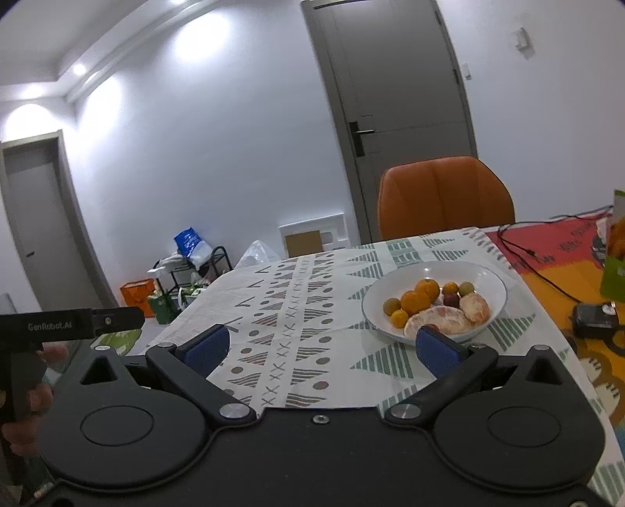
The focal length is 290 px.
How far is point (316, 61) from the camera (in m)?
1.56
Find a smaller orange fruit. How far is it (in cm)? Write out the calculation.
Position in the image: (415, 302)
Opposite edges: (401, 307), (428, 295)
Span in pixels = √((428 − 401)² + (307 − 295)²) = 30 px
Physical span ≈ 4.1 cm
Distance from the camera = focal length × physical span / span in pixels = 290 × 4.1 / 30 = 39.6 cm
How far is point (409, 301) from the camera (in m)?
0.39
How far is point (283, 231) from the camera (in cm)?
197.8
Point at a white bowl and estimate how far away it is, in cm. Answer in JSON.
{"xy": [489, 286], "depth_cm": 37.1}
